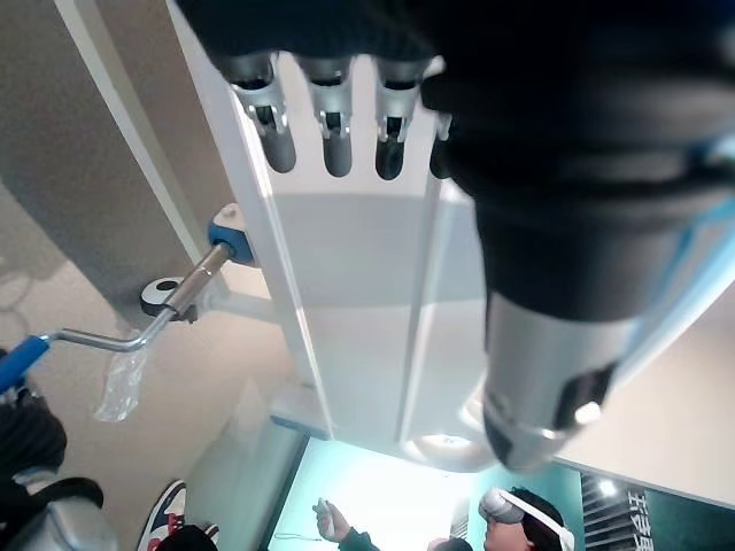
**Check whether the surface at column 242, row 23 lies at a greater depth than the surface at column 447, row 364.**
Nope.

**Checking: how far is the surface at column 544, row 194 from my camera right now? Round it. Spell it out.**
Five centimetres.

**The surface at column 171, row 270: how much farther than the surface at column 30, row 55? Round it. Spell it out.**
Twenty-nine centimetres.

**Which of the surface at column 47, row 418 and the surface at column 419, row 375 is at the front, depth-wise?**
The surface at column 47, row 418.

